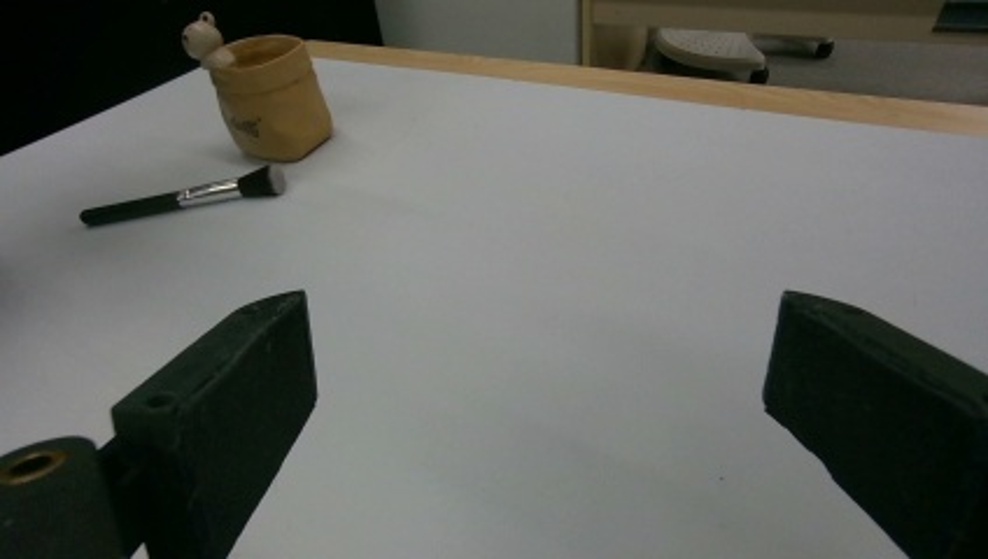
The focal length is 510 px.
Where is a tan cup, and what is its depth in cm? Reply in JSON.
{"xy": [269, 94], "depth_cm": 36.9}
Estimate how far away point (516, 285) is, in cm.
27.5
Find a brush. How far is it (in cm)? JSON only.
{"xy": [262, 182], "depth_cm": 36.3}
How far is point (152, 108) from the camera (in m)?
0.534
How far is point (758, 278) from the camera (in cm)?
25.8
